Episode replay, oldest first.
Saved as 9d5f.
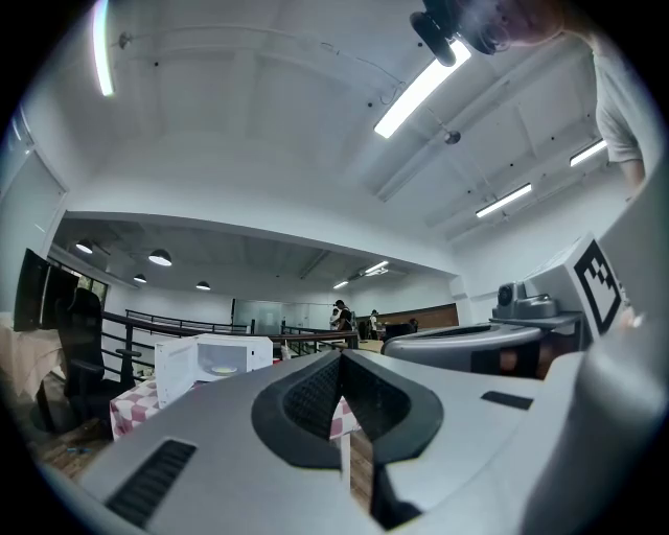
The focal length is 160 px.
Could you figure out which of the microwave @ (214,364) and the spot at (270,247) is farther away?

The spot at (270,247).

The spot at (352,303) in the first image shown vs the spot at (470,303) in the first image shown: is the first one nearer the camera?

No.

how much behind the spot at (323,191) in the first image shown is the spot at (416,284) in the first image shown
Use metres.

2.68 m.

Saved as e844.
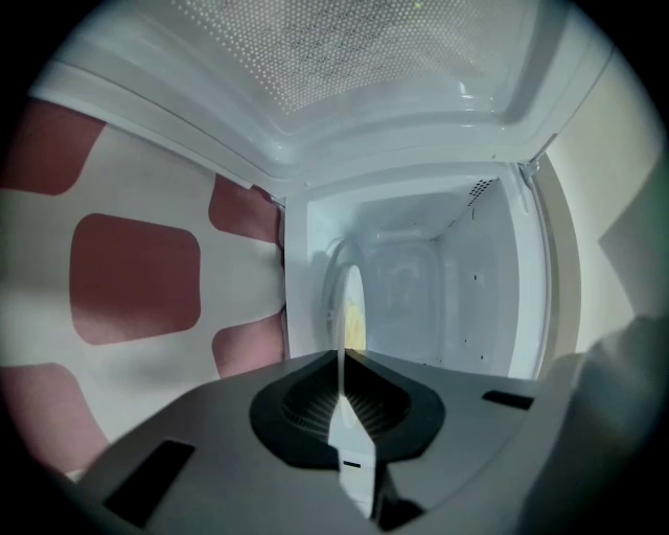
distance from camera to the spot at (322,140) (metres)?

0.09 m.

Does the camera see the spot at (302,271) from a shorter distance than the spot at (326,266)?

Yes.

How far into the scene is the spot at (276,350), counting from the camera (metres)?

0.15 m.

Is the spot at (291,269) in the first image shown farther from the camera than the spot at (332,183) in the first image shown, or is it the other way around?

The spot at (291,269) in the first image shown.

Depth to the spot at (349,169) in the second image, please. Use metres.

0.11 m.

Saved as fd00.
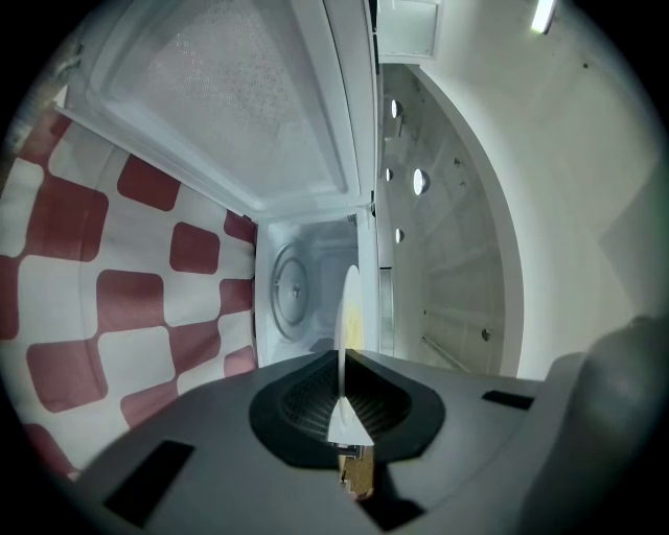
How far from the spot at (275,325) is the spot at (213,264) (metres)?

0.17 m.

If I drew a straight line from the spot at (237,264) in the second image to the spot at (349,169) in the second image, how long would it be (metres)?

0.12 m.

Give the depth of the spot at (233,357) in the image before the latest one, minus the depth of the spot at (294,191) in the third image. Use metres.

-0.11 m.

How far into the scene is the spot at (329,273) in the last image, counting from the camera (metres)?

0.53 m.

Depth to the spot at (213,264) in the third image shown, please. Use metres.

0.22 m.

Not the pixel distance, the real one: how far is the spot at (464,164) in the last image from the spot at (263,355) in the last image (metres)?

4.04 m.

